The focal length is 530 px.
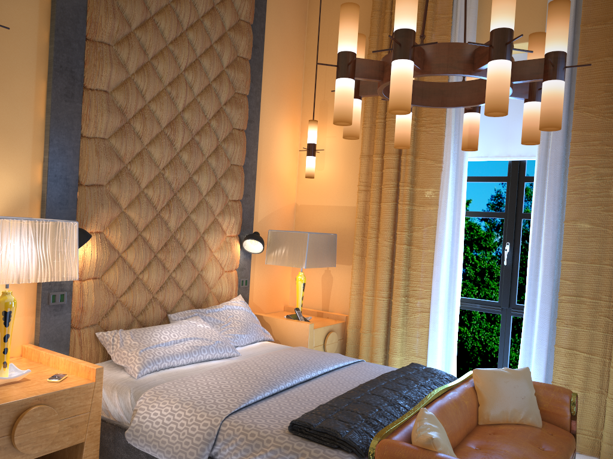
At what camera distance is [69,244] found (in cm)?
262

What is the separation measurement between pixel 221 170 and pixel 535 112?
2.42m

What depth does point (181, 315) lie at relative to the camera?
388cm

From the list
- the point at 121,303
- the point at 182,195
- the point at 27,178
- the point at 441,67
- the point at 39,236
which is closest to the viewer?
the point at 441,67

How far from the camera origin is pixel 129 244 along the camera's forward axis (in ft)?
11.6

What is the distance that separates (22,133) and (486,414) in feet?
10.1

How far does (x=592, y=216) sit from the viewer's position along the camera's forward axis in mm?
3698

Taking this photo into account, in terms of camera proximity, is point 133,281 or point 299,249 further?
point 299,249

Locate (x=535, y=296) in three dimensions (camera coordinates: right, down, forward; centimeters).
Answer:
(171, 41, 396)

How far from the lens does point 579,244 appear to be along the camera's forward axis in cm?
374

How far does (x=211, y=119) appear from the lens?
4100mm

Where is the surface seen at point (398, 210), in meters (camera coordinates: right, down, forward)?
(0.77, -0.25, 4.44)

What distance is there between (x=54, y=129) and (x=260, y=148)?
1972 millimetres

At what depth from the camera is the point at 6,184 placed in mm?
2915

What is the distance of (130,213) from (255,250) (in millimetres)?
1285

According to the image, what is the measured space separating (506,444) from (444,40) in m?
3.09

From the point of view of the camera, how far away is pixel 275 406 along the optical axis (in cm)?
271

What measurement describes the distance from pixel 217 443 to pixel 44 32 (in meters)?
2.46

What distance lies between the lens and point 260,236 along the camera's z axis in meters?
4.44

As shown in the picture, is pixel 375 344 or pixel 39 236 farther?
pixel 375 344

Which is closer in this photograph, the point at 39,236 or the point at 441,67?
the point at 441,67

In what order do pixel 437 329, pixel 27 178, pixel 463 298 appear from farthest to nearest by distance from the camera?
pixel 463 298
pixel 437 329
pixel 27 178

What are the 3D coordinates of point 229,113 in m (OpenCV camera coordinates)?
(-0.62, -1.02, 4.25)
